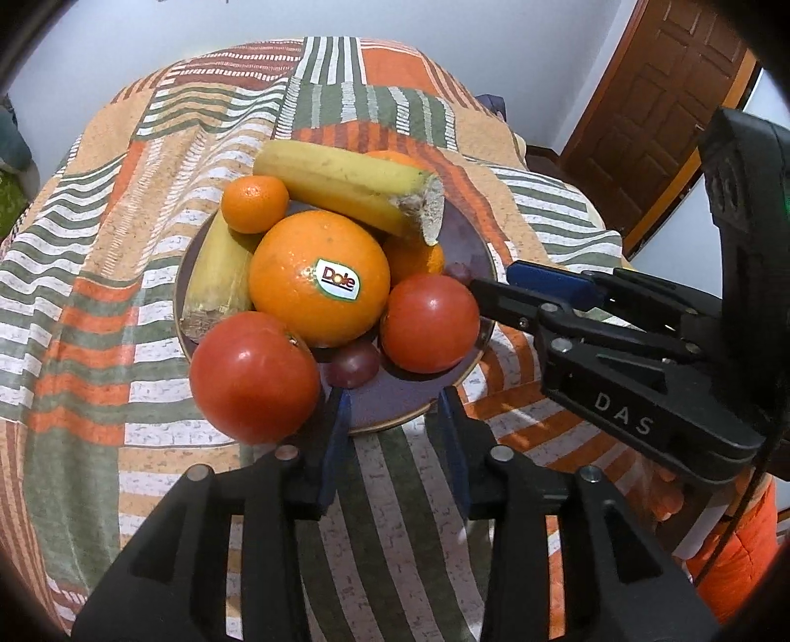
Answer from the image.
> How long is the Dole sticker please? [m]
around 0.02 m
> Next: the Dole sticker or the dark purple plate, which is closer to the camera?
I'd say the Dole sticker.
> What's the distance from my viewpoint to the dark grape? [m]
0.14 m or so.
